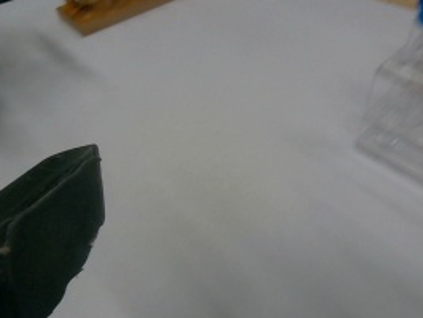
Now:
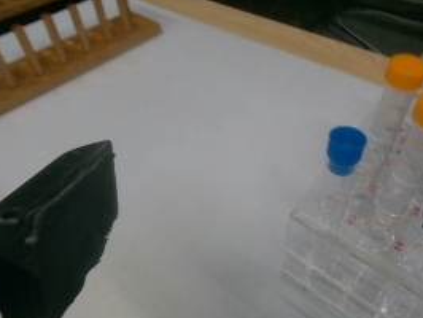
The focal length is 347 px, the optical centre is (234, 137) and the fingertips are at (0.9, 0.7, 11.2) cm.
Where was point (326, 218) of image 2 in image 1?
[411, 68]
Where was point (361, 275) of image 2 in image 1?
out of view
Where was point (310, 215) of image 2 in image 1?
[397, 66]
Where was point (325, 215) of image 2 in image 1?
[410, 66]
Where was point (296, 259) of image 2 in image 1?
[375, 124]
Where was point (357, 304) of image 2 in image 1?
out of view
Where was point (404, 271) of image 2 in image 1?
out of view
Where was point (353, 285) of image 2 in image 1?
out of view
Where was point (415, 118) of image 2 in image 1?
out of view
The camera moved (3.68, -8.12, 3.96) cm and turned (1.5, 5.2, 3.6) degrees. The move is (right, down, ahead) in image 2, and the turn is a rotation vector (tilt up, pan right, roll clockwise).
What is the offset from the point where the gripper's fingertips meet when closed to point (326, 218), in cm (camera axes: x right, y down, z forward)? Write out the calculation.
In image 1: (411, 68)
Lens distortion: small
With the camera's turn undone = (411, 68) rotated by (-1.5, -5.2, -3.6) degrees = (368, 70)
Shift in y = 70 - 218 = -148 px
Pixels from centre = 70 - 137 = -67 px
Depth = (focal length * move down - pixels from centre * move ahead) / shift = (347 * (-8.12) - (-67) * 3.96) / (-148) = (-2817.64 - (-265.32)) / (-148) = -2552.32 / (-148) = 17.2 cm
Right of the camera = (x - centre x) * depth / focal length = (326 - 234) * 17.2 / 347 = 4.6 cm
Down from the camera = (y - centre y) * depth / focal length = (218 - 137) * 17.2 / 347 = 4.0 cm
From the fingertips = (right, down, depth) - fingertips = (4.6, 4.0, 17.2) - (0.9, 0.7, 11.2) = (3.7, 3.3, 6.0) cm
Between the fingers? no
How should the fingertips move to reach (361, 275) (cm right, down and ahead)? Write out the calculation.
In image 1: out of view, so can't triangulate
Depth ~ 18.3 cm
Right of the camera = (x - centre x) * depth / focal length = (361 - 234) * 18.3 / 347 = 6.7 cm
Down from the camera = (y - centre y) * depth / focal length = (275 - 137) * 18.3 / 347 = 7.3 cm
From the fingertips = (right, down, depth) - fingertips = (6.7, 7.3, 18.3) - (0.9, 0.7, 11.2) = (5.8, 6.6, 7.1) cm
Between the fingers? no
